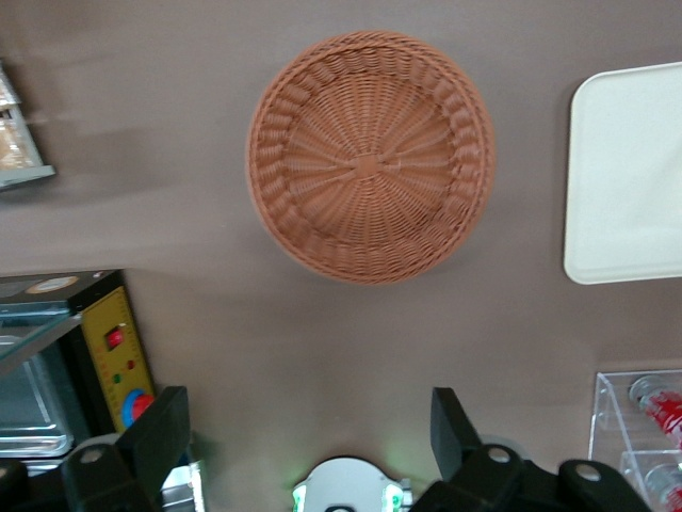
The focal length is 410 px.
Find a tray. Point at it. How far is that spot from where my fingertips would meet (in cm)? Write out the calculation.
Where the fingertips would meet: pixel (313, 394), depth ≈ 16.3 cm
Tray: pixel (624, 177), depth ≈ 52.0 cm
Ahead = object depth − fingertip depth = 52.0 − 16.3 = 35.7 cm
Right of the fingertips ≈ 36.8 cm
Down from the fingertips ≈ -15.9 cm
Straight-line distance = √(ahead² + right² + down²) = √(35.7² + 36.8² + (-15.9)²) = 53.7 cm
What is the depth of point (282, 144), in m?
0.53
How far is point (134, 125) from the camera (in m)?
0.55
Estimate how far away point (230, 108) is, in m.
0.53
